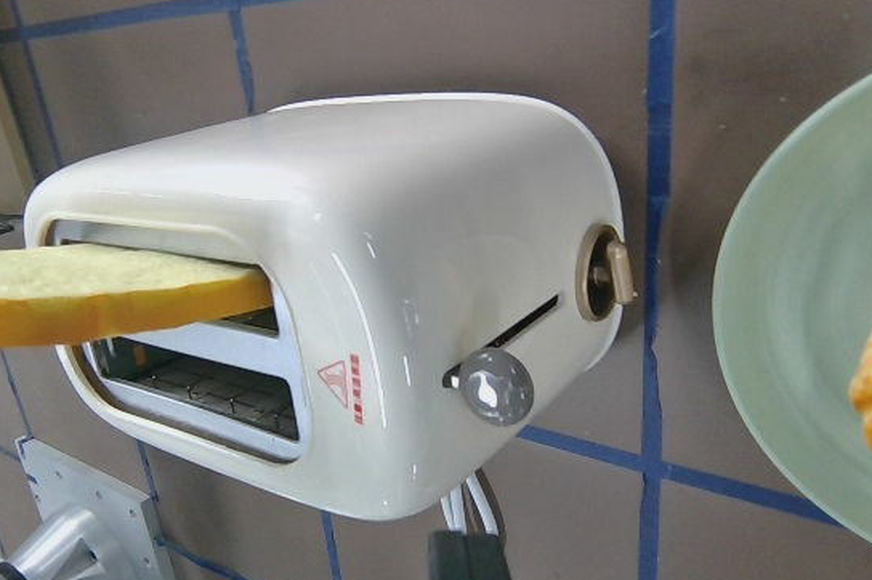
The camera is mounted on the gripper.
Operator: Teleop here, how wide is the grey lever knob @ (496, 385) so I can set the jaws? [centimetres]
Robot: Somewhere near 2.3 cm.
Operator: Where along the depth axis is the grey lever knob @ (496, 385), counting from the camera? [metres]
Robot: Looks like 0.213 m.
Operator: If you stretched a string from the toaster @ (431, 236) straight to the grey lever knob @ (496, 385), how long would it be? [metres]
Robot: My estimate is 0.049 m.
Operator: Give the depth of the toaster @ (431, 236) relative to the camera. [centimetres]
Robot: Roughly 22.5 cm from the viewpoint.
